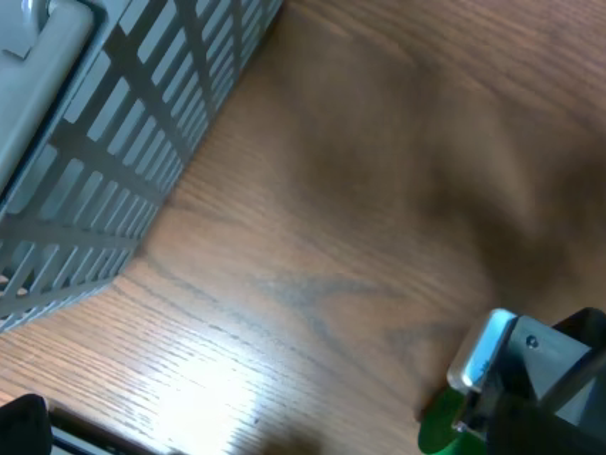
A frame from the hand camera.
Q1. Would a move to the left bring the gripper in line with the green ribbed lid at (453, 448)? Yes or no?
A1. No.

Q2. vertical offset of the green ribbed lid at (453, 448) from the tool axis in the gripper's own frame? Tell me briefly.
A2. Jog 17.8 cm down.

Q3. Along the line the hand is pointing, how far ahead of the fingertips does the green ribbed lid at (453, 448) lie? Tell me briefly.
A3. Still 14.9 cm.

